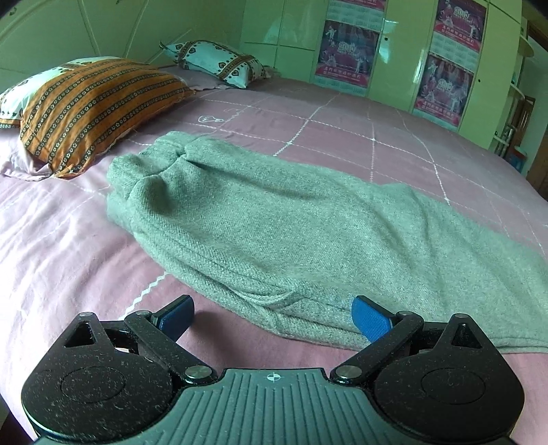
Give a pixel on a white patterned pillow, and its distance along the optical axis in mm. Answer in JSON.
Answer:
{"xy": [215, 62], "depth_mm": 714}

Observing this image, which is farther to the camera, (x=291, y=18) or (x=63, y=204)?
(x=291, y=18)

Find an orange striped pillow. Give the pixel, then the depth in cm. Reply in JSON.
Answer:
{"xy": [92, 109], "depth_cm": 28.9}

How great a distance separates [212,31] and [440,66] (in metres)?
1.541

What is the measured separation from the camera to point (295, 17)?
4.286 ft

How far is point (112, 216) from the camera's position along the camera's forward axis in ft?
0.663

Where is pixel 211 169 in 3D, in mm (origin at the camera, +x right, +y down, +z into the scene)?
(-59, -66, 244)

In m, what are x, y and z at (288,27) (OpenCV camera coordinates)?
(0.119, -1.486, 1.376)

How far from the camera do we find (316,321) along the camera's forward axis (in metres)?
0.151

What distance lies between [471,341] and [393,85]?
195.0cm

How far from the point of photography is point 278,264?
0.195m

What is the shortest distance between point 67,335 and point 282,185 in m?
0.223

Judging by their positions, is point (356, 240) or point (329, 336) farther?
point (356, 240)

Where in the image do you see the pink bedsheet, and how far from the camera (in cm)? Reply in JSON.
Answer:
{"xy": [61, 240], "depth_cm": 18.0}

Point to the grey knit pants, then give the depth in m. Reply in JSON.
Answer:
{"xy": [267, 219], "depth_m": 0.232}

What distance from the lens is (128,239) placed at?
0.195m

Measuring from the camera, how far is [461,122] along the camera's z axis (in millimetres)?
1420

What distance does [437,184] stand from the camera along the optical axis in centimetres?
41.0

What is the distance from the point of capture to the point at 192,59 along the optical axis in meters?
0.707

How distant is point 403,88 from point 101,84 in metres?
1.856

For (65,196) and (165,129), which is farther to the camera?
(165,129)
